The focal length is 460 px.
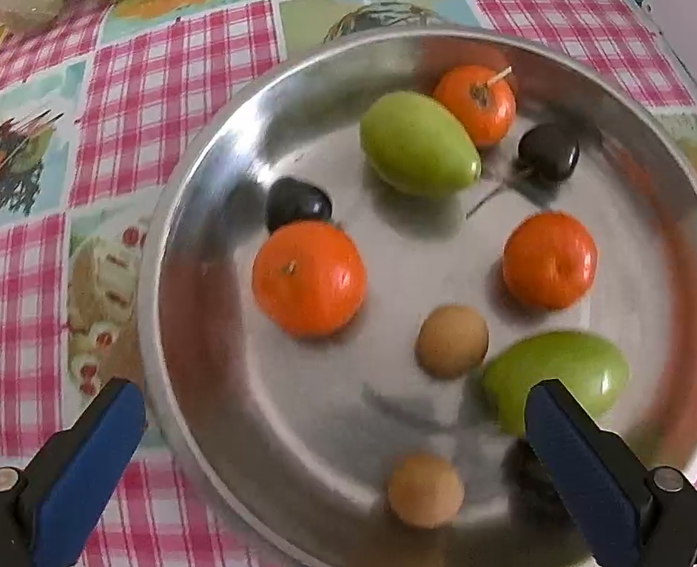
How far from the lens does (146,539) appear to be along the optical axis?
150 millimetres

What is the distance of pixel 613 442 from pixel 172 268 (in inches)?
5.84

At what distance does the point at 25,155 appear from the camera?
218 mm

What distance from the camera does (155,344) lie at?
144mm

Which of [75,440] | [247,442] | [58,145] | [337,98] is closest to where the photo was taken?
[75,440]

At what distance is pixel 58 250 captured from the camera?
19.4 centimetres

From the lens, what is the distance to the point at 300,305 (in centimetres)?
14.9

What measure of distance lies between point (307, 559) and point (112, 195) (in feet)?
0.608

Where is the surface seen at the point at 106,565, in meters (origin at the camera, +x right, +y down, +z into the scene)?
(-0.100, 0.122, 0.145)

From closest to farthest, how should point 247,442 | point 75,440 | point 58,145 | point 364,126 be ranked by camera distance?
point 75,440, point 247,442, point 364,126, point 58,145

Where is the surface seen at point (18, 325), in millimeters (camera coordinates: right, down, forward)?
(-165, 24, 183)

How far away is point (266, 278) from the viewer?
0.151 metres

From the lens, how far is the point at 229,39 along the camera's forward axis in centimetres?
23.1

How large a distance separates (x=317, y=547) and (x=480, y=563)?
55 millimetres

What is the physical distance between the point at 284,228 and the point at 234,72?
0.121m

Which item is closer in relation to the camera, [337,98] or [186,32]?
[337,98]

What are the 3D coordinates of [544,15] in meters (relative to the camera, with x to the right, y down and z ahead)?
(0.124, -0.163, 0.227)

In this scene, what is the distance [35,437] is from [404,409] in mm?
166

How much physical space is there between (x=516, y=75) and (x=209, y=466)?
0.674 feet

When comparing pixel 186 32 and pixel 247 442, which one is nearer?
pixel 247 442

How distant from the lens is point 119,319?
0.182 m

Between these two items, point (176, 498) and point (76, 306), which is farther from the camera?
point (76, 306)

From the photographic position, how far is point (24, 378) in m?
0.174
